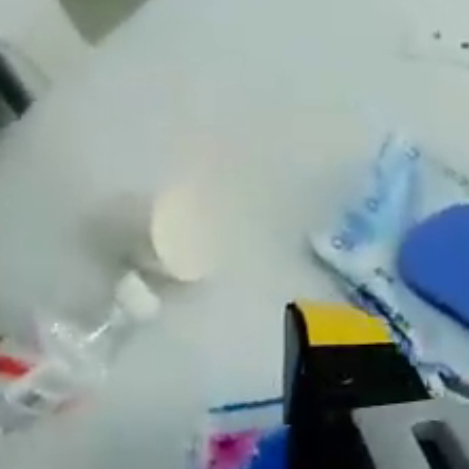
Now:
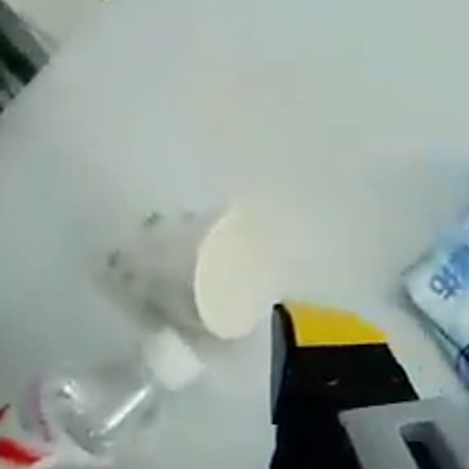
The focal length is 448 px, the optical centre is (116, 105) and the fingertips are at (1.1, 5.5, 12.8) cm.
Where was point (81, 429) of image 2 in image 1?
[66, 345]
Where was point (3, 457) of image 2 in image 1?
[0, 371]
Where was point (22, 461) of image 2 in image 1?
[16, 373]
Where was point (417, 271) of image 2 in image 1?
[321, 234]
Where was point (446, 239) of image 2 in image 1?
[344, 210]
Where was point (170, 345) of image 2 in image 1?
[135, 283]
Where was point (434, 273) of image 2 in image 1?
[334, 234]
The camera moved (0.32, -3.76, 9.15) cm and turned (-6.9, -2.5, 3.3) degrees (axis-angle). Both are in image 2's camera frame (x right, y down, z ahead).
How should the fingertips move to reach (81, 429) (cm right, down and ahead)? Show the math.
In image 1: (66, 345)
Lens distortion: too large to triangulate
Depth ≈ 16.8 cm
Right of the camera ≈ -1.6 cm
Down from the camera ≈ 15.1 cm
Offset = (right, down, depth) - fingertips = (-1.6, 15.1, 16.8) - (1.1, 5.5, 12.8) = (-2.7, 9.6, 4.0) cm
Between the fingers? no
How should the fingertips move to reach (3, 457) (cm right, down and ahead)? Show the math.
In image 1: (0, 371)
Lens distortion: too large to triangulate
Depth ≈ 16.6 cm
Right of the camera ≈ -5.6 cm
Down from the camera ≈ 17.5 cm
Offset = (right, down, depth) - fingertips = (-5.6, 17.5, 16.6) - (1.1, 5.5, 12.8) = (-6.7, 12.0, 3.8) cm
Between the fingers? no
